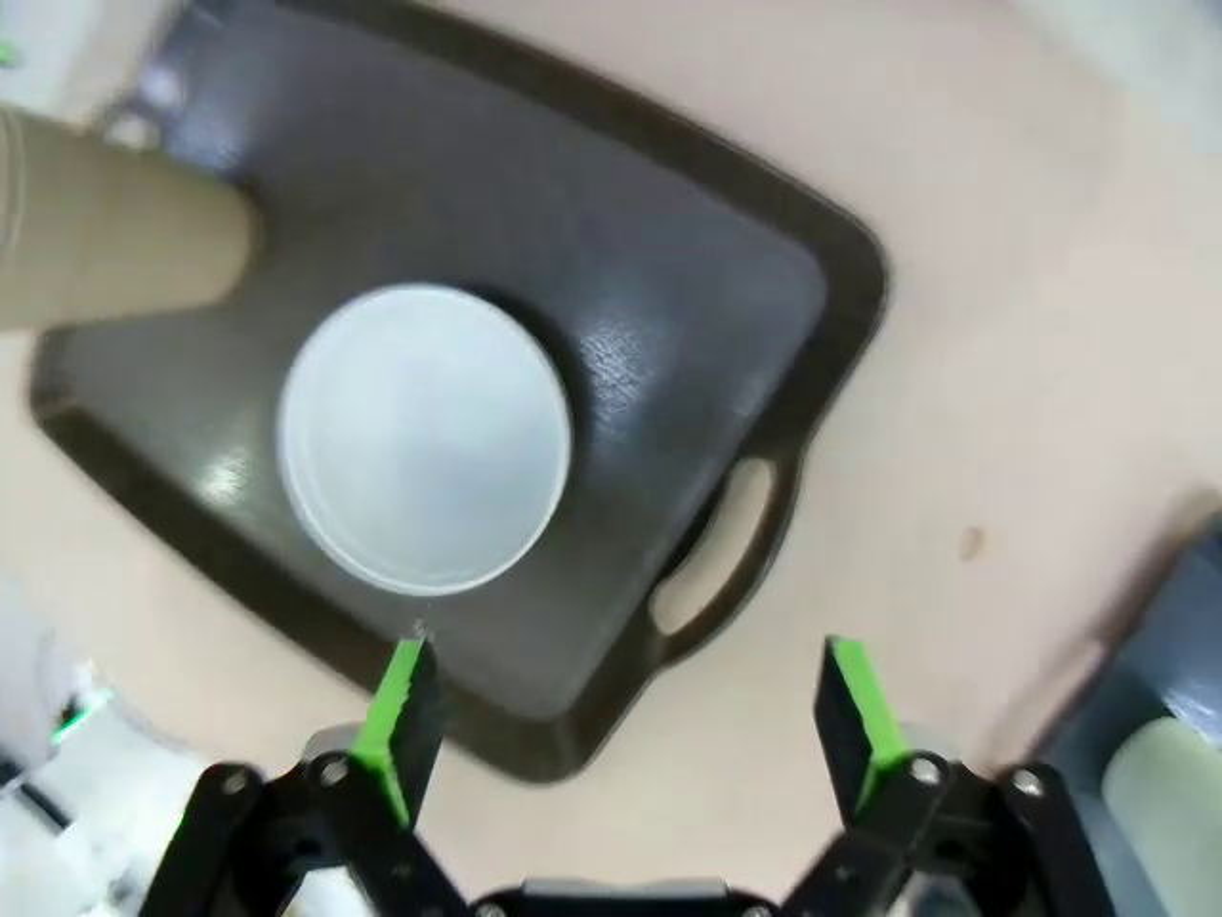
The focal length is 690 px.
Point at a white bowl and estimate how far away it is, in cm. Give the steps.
Pixel: (426, 428)
Endpoints: (424, 285), (424, 595)
Size in pixels = 595 − 285 = 310 px
Actual size ≈ 11.8 cm
Depth = focal length × actual size / size in pixels = 690 × 11.8 / 310 = 26.3 cm
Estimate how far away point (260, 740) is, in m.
0.355
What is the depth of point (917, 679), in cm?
30.2
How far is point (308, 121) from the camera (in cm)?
28.3
